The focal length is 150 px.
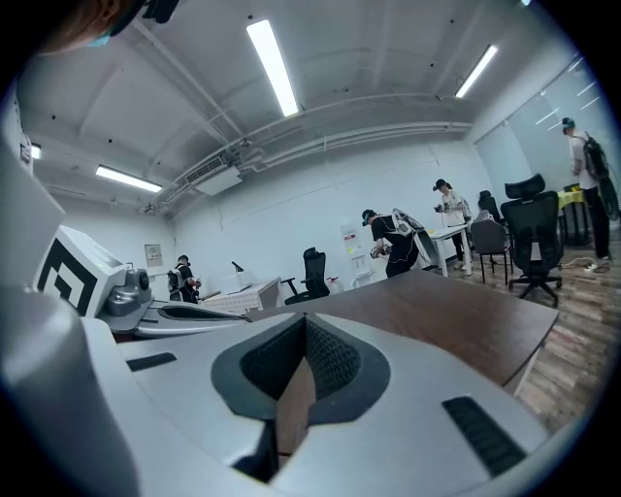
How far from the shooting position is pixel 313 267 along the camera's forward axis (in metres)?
2.17

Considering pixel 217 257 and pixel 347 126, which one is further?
pixel 217 257

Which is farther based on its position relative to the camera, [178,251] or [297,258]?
[178,251]

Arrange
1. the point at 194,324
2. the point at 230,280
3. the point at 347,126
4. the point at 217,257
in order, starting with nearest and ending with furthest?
1. the point at 194,324
2. the point at 230,280
3. the point at 347,126
4. the point at 217,257

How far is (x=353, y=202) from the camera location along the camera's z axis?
8.434 feet

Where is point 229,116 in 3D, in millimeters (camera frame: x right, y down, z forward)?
(-1339, -2192, 1896)

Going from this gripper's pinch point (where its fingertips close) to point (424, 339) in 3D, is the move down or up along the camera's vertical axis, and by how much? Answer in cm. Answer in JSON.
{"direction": "down", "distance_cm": 20.3}

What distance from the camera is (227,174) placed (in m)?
2.40

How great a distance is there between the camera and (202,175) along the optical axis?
2230 mm

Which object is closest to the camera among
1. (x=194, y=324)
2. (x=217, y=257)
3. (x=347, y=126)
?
(x=194, y=324)

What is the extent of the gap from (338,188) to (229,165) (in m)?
2.09

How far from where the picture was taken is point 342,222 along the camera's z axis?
258.3 centimetres

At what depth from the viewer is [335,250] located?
2573 mm

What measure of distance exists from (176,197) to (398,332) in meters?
4.26

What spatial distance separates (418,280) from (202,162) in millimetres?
3199

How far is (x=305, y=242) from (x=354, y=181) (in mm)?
1495

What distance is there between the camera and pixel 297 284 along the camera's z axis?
266.1 cm

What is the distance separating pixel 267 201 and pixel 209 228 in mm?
1616

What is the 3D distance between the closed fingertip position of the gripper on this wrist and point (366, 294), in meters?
0.73

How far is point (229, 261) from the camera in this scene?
9.661 feet

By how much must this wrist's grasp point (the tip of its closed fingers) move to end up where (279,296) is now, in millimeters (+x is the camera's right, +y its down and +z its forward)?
(-500, 954, 2552)

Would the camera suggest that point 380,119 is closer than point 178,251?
Yes

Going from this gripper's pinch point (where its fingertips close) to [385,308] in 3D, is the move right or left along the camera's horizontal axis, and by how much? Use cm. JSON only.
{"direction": "right", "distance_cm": 32.7}

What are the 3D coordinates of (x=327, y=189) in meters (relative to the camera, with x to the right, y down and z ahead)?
(0.390, -1.011, 2.663)

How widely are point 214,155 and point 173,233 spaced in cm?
276.9

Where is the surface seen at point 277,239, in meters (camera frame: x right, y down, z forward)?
(-0.551, -0.077, 2.774)

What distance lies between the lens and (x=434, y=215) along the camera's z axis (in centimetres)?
229.9
